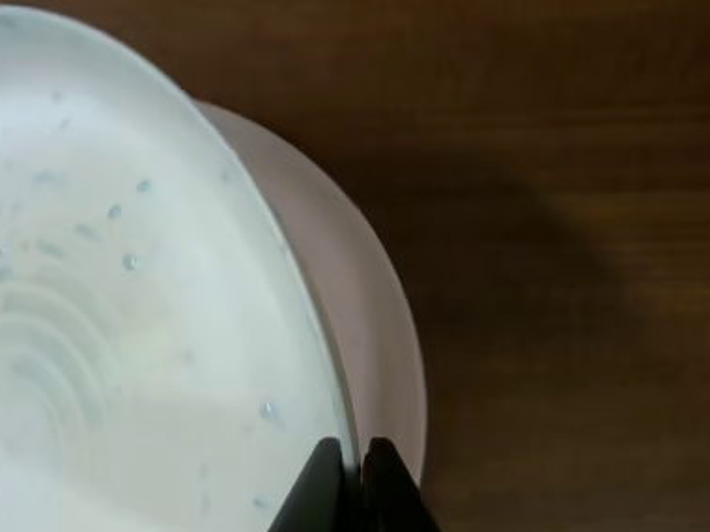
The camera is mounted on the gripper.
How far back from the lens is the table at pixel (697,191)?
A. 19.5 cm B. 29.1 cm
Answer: A. 19.5 cm
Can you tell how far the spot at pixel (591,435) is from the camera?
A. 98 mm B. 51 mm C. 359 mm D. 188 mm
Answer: D. 188 mm
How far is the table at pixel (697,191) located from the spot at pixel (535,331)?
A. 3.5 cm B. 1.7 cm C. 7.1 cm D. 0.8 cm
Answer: C. 7.1 cm
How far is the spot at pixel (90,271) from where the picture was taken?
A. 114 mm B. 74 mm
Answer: A. 114 mm
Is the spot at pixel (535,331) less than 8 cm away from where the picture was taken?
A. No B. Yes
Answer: A. No
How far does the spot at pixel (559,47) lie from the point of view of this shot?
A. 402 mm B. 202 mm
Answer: B. 202 mm
